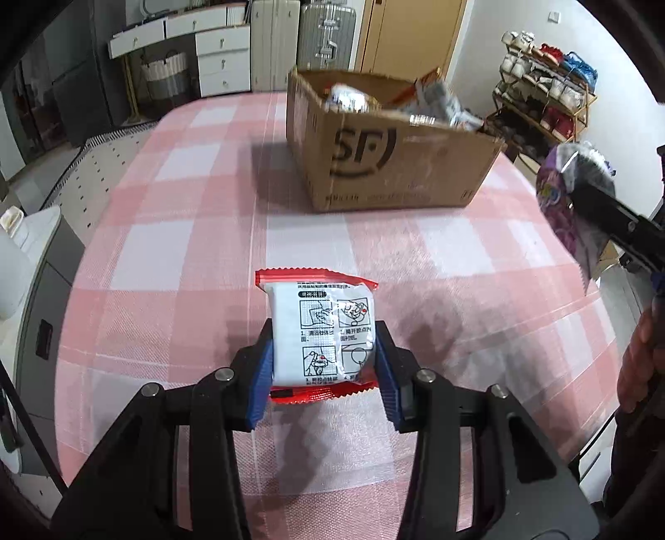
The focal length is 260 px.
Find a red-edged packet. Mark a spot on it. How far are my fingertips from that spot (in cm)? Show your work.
Where the fingertips would meet: pixel (324, 328), depth ~ 13.1 cm
Red-edged packet: pixel (333, 304), depth ~ 11.7 cm
Ahead = object depth - fingertip depth = 11.7 - 13.1 = -1.4 cm
Right of the fingertips ~ 0.4 cm
Down from the fingertips ~ -1.5 cm
Distance = sqrt(ahead**2 + right**2 + down**2) = sqrt((-1.4)**2 + 0.4**2 + (-1.5)**2) = 2.1 cm
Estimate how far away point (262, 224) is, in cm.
26.8
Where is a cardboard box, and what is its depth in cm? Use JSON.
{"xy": [356, 160], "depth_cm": 23.0}
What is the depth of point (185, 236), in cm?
24.8
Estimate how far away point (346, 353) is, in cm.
10.8
